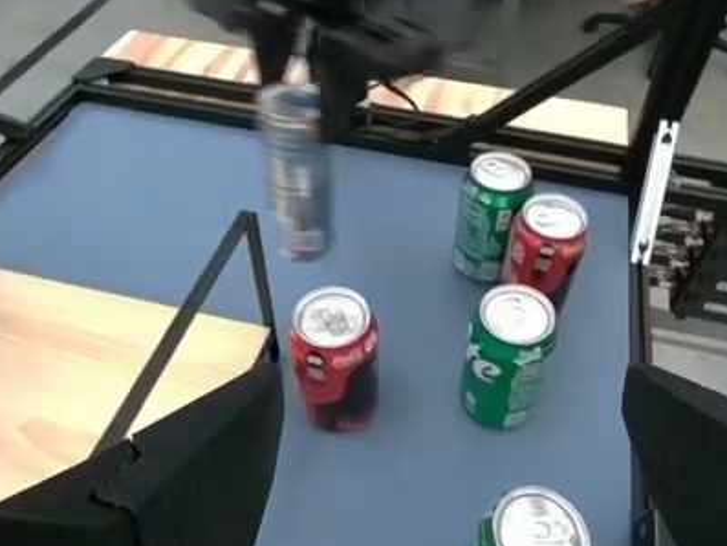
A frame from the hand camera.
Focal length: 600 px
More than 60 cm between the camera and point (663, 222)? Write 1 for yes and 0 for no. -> 1
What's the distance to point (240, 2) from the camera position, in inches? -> 13.0
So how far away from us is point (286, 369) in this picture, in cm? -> 54.5
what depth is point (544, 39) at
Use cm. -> 268.3
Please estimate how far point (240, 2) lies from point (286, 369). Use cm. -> 31.9
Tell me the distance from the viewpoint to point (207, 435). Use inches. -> 3.0
